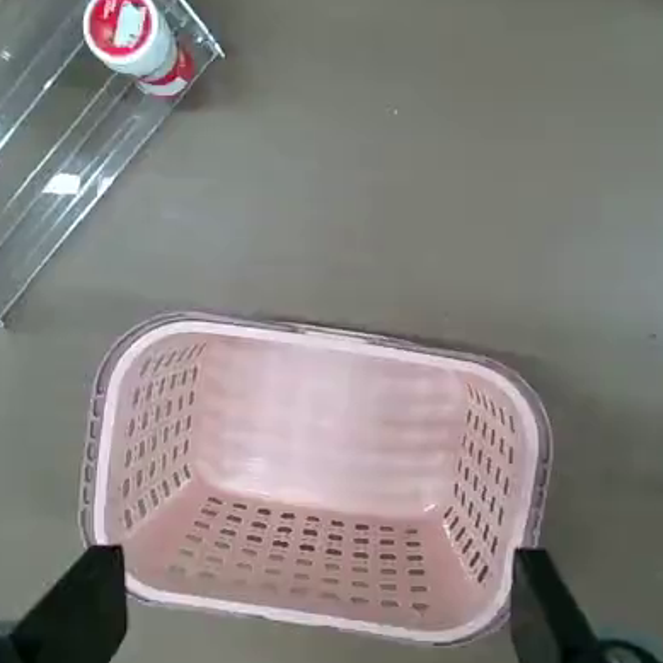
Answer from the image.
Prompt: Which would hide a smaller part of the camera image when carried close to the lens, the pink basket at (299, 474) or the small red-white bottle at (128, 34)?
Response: the small red-white bottle

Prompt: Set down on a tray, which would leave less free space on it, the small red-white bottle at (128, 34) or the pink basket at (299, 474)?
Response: the pink basket

